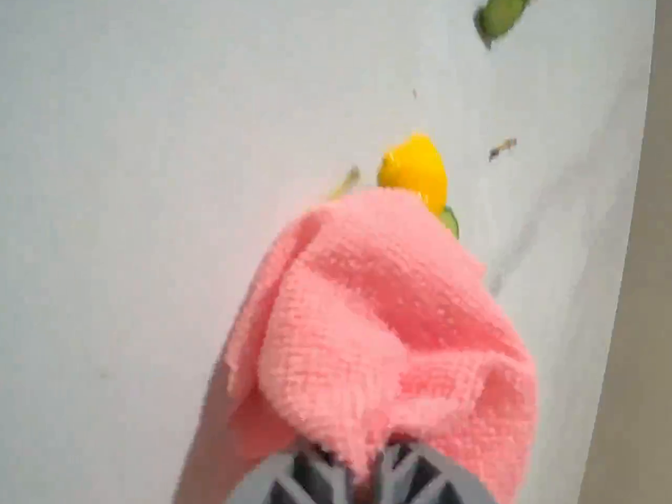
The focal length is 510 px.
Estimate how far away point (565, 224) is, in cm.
37.0
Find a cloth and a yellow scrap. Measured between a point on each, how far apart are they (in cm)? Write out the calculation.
Cloth: at (383, 328), depth ≈ 12.4 cm
Yellow scrap: at (413, 170), depth ≈ 15.8 cm
Gap in the image plane ≈ 4.8 cm
Depth gap = 15.8 - 12.4 = 3.4 cm
Distance = √(gap in the image plane² + depth gap²) = √(4.8² + 3.4²) = 5.9 cm
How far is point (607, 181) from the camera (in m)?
0.49
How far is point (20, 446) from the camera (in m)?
0.08
